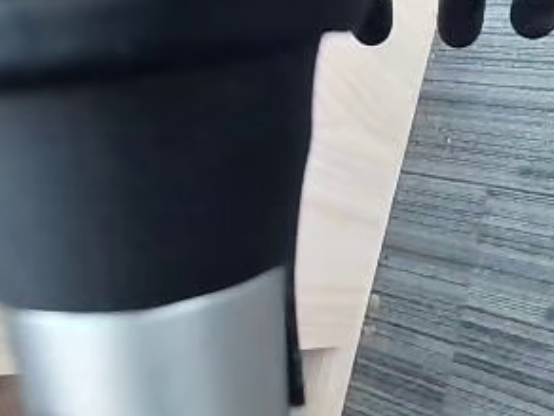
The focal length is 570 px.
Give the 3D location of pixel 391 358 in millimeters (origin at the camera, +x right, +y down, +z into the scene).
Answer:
(132, 171, 649)

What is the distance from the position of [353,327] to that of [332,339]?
0.152ft

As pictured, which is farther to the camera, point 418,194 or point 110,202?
point 418,194

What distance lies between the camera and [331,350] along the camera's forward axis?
0.644 metres

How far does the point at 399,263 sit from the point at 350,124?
0.625 ft

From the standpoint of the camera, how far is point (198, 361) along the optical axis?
6.4 cm

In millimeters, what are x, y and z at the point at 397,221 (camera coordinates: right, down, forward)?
(144, 16, 670)

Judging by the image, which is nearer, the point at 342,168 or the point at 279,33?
the point at 279,33

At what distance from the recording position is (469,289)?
60.5cm

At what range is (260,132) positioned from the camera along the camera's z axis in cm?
6.3

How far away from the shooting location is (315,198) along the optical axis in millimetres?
544

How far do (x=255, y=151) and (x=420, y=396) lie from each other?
2.032ft

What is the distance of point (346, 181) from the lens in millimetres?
583

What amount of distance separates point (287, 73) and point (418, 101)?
25.49 inches

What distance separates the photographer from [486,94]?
0.622 meters

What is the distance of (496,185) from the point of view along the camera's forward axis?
602 mm

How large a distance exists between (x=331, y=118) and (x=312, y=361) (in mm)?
261

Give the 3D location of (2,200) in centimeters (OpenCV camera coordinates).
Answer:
(-2.6, -0.1, 6.0)

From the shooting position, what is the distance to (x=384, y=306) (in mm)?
665

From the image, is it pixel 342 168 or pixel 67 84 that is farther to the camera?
pixel 342 168
